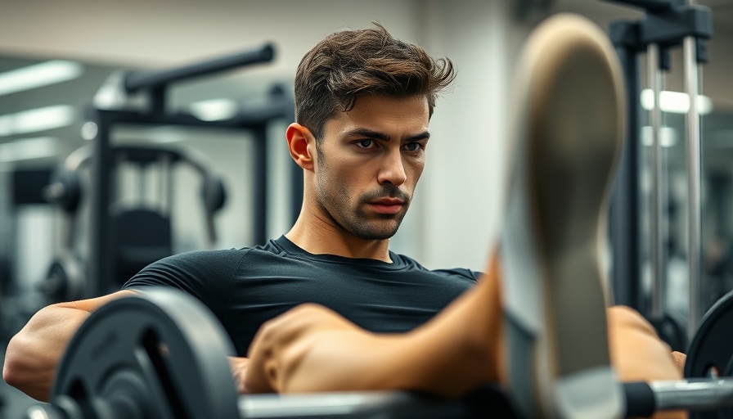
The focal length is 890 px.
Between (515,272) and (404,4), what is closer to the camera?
(515,272)

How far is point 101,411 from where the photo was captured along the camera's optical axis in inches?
33.6

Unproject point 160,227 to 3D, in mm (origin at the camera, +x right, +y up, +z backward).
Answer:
(-900, -77, -3883)

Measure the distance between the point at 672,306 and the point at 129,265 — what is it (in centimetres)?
438

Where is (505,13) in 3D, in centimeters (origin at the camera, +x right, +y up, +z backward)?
(92, 130, -588)

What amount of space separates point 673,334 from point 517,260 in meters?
1.74

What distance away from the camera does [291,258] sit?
1.50 meters

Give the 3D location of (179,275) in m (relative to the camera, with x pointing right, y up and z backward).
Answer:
(-0.29, -0.10, -1.39)

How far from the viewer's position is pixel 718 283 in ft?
23.1

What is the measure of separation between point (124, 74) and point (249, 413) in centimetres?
341

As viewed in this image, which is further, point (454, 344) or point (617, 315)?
point (617, 315)

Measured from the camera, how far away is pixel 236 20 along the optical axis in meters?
5.49

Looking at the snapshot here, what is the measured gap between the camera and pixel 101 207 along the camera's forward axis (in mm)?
3564

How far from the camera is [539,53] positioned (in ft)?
2.25

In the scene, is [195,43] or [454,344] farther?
[195,43]

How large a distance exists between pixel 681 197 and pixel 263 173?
5.62 meters

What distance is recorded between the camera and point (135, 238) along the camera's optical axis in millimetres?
3807

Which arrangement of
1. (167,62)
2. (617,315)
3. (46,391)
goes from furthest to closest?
(167,62)
(46,391)
(617,315)

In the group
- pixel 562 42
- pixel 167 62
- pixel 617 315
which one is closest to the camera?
pixel 562 42

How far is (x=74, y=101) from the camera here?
5613mm

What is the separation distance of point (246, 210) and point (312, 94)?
5.46 m

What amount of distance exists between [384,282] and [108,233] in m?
2.42

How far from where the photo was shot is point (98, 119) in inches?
142
